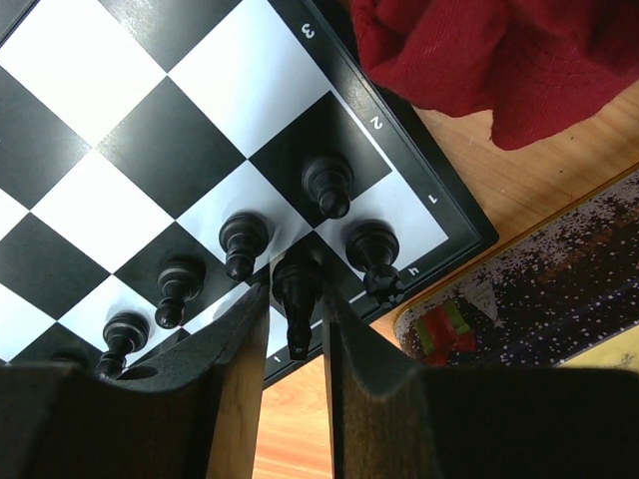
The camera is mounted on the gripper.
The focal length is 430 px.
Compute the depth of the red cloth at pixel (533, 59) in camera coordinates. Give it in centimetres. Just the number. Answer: 9.9
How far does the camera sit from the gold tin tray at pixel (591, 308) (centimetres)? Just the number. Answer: 12.7
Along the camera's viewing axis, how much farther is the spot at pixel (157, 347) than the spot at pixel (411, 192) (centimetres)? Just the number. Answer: 2.5
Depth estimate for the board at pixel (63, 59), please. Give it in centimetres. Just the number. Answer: 11.0
